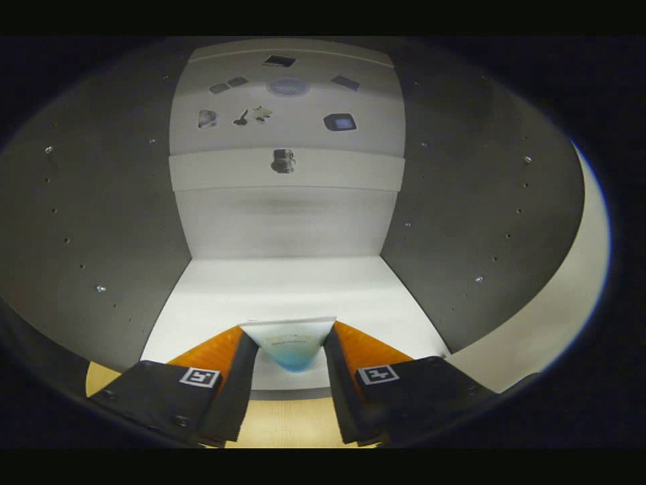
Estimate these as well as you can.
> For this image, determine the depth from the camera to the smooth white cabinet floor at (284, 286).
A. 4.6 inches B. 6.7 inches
B
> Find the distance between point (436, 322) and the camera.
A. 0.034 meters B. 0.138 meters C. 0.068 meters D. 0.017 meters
B
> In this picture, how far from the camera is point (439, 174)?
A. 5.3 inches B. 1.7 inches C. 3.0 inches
A
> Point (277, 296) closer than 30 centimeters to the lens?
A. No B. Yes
B
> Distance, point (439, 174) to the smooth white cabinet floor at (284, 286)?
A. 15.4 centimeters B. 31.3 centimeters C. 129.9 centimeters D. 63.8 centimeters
A
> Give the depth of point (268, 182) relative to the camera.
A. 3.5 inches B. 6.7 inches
B
